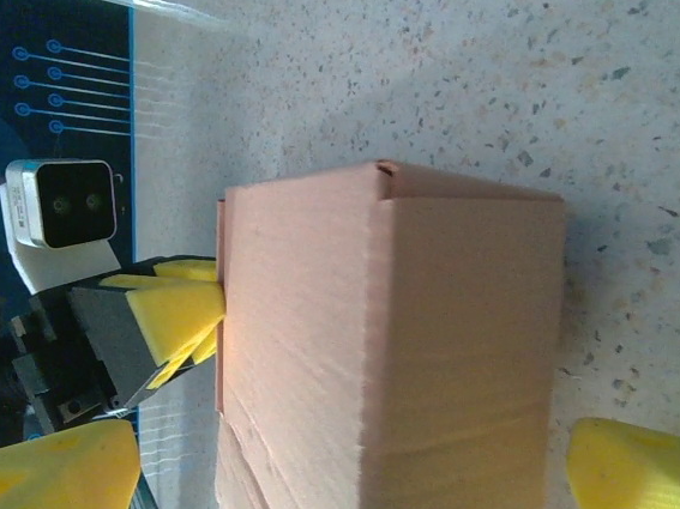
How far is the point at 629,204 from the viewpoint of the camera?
0.10 meters

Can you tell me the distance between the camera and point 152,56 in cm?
53.3

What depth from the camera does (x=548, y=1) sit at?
0.387 ft

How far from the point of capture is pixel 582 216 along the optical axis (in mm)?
111

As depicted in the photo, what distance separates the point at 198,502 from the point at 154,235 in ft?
0.95

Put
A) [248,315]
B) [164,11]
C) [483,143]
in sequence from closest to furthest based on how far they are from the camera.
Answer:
[483,143]
[248,315]
[164,11]

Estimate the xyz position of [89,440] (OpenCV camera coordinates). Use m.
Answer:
(-0.044, 0.032, 0.080)

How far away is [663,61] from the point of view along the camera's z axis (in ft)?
0.32

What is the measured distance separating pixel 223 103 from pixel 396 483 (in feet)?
0.99

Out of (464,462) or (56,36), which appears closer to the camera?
(464,462)

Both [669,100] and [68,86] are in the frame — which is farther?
[68,86]

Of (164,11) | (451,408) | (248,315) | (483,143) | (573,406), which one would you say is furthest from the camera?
(164,11)

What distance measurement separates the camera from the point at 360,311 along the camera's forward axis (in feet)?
0.26

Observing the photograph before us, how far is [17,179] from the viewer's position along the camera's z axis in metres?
0.23

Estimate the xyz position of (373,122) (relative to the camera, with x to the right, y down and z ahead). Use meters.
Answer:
(0.013, -0.050, 0.181)

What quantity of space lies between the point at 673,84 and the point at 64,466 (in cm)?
13.2

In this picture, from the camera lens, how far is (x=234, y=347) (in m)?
0.18

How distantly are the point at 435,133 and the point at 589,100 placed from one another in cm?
5.1

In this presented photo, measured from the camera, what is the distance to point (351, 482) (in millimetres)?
78

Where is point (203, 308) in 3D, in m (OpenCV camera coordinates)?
(-0.059, 0.023, 0.203)

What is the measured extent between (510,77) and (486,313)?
7.8cm

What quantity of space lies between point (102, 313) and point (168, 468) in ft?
1.21

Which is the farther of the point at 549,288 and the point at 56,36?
the point at 56,36
